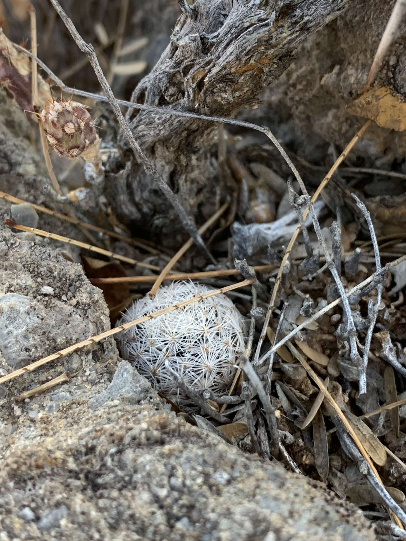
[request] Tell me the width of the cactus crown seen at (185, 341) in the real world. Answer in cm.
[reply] 3.0 cm or so.
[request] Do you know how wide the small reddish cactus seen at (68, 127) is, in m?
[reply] Around 0.014 m across.
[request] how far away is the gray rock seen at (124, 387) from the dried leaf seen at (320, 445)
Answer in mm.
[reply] About 50 mm apart.
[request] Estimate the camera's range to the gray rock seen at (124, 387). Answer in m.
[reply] Close to 0.144 m.
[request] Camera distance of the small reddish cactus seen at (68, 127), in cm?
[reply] The camera is 15.1 cm from the small reddish cactus seen at (68, 127).
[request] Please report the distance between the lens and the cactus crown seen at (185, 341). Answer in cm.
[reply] The cactus crown seen at (185, 341) sits about 16.4 cm away.
